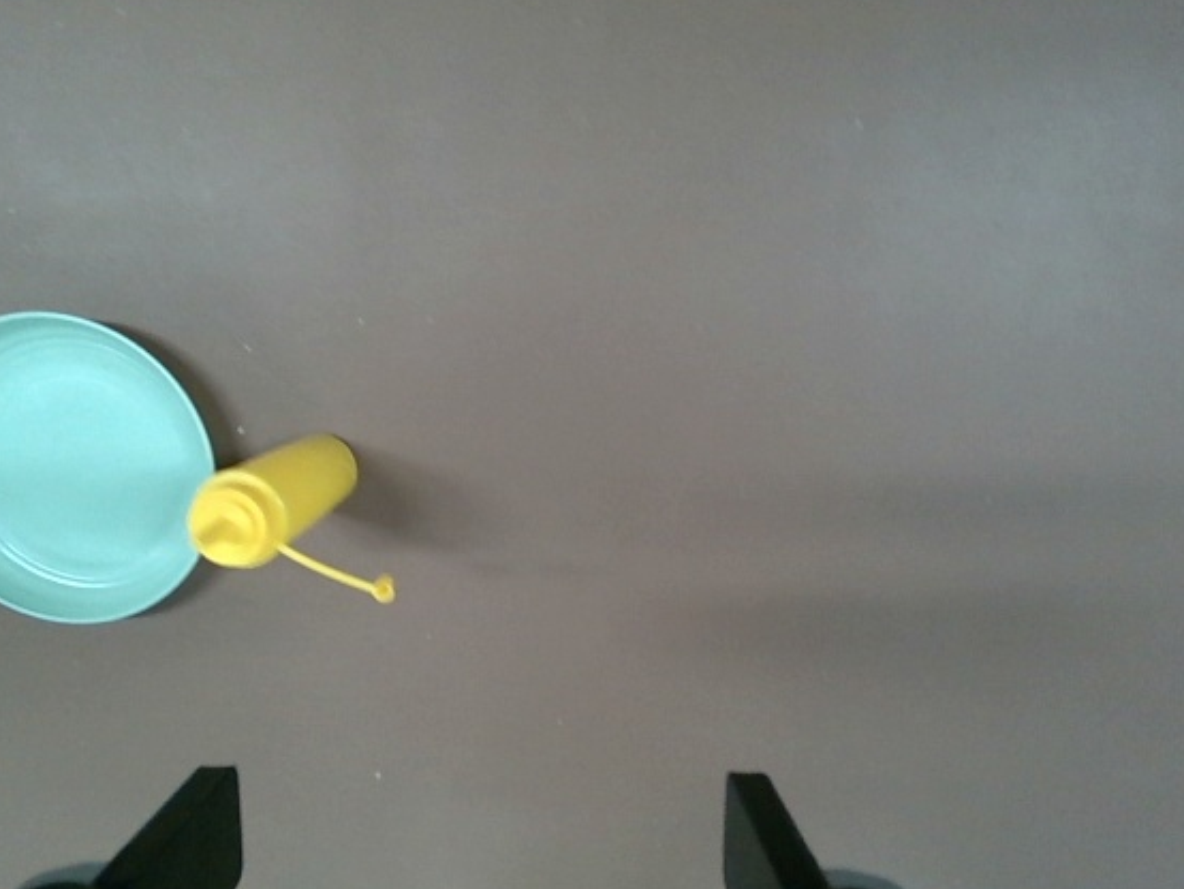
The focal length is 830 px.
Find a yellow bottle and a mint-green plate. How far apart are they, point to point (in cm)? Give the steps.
Yellow bottle: pixel (255, 505), depth ≈ 37.9 cm
Mint-green plate: pixel (56, 454), depth ≈ 52.7 cm
Difference in the image plane ≈ 18.3 cm
Depth difference = 52.7 - 37.9 = 14.8 cm
Total distance = √(difference in the image plane² + depth difference²) = √(18.3² + 14.8²) = 23.5 cm
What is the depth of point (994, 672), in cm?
54.2
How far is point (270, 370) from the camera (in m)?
0.516
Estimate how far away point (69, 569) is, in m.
0.542
